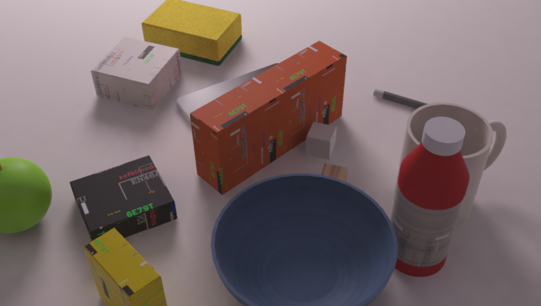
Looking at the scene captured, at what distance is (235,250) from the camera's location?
0.561 meters

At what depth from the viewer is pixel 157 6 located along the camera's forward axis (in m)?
0.898

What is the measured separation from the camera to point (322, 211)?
59.3 centimetres

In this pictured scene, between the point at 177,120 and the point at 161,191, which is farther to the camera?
the point at 177,120

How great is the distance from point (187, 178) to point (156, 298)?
182 millimetres

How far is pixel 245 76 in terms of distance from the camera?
0.763m

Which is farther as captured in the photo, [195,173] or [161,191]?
[195,173]

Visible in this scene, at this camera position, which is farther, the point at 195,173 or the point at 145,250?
the point at 195,173

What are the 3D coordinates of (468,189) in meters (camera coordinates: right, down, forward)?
(0.175, 0.032, 0.567)

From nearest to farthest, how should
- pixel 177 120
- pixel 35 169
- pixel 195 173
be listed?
1. pixel 35 169
2. pixel 195 173
3. pixel 177 120

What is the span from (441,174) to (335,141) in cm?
20.9

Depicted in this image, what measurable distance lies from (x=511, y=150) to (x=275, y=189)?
0.270 m

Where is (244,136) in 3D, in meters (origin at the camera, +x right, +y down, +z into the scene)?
(-0.025, -0.015, 0.609)

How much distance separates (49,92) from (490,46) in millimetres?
549

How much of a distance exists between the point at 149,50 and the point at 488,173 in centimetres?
40.3

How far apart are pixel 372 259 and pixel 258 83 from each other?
0.205 meters

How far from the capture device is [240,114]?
1.956 feet

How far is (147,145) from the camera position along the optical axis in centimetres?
68.8

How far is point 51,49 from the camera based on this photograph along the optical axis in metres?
0.822

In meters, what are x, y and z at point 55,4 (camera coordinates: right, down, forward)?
(-0.304, -0.210, 0.904)

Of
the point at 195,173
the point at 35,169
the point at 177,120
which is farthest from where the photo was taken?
the point at 177,120

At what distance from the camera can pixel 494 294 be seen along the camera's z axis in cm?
54.8

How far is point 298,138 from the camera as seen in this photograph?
0.679m
